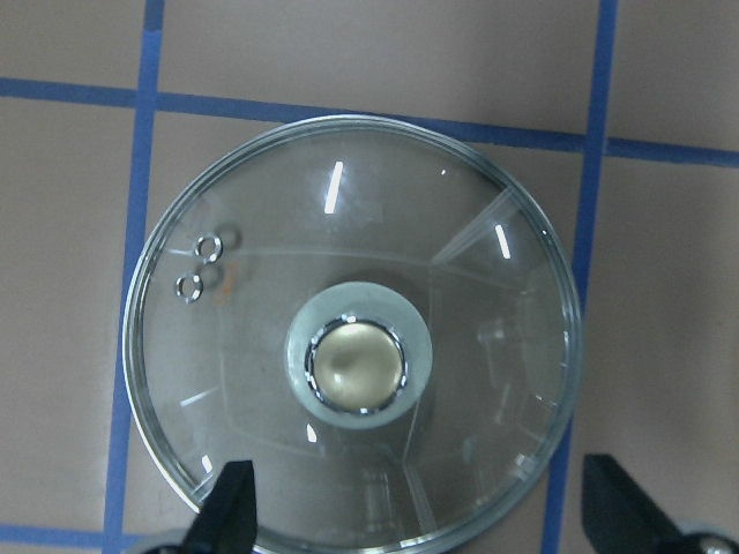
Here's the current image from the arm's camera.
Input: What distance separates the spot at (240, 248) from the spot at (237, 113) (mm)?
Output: ~71 millimeters
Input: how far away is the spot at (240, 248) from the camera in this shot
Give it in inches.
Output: ~11.2 inches
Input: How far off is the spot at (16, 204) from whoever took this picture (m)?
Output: ~0.281 meters
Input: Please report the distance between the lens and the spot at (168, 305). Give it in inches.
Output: ~11.2 inches
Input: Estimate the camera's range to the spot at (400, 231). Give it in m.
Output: ~0.287 meters
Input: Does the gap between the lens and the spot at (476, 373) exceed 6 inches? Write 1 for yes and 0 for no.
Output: 1
